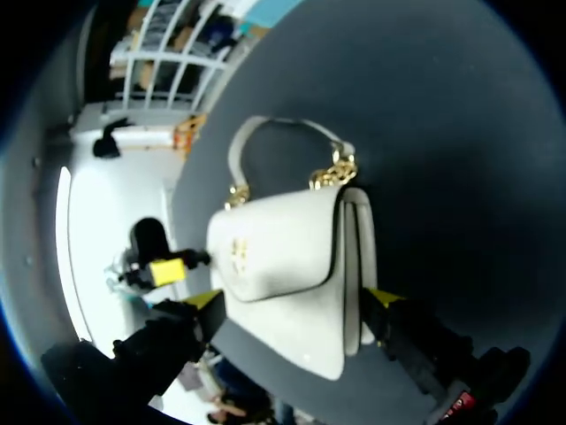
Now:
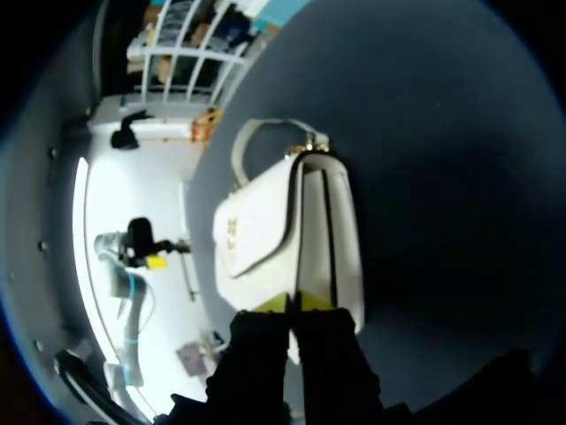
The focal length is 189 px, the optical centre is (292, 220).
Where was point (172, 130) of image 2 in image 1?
[153, 138]
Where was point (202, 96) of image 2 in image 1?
[184, 102]
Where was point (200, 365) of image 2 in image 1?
[196, 379]
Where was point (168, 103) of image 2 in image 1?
[149, 110]
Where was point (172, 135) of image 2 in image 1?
[154, 143]
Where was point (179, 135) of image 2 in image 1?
[161, 143]
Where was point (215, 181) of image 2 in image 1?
[207, 173]
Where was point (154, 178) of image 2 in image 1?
[136, 187]
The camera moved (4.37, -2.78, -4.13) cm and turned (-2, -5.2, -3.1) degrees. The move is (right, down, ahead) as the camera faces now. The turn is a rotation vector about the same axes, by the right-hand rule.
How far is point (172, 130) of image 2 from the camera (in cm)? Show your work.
Same point in image 1: (153, 138)
Lens distortion: too large to triangulate
Depth by eye ≈ 246.8 cm
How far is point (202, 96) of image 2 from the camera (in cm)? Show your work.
Same point in image 1: (184, 102)
Lens distortion: too large to triangulate
Depth by eye ≈ 288.6 cm
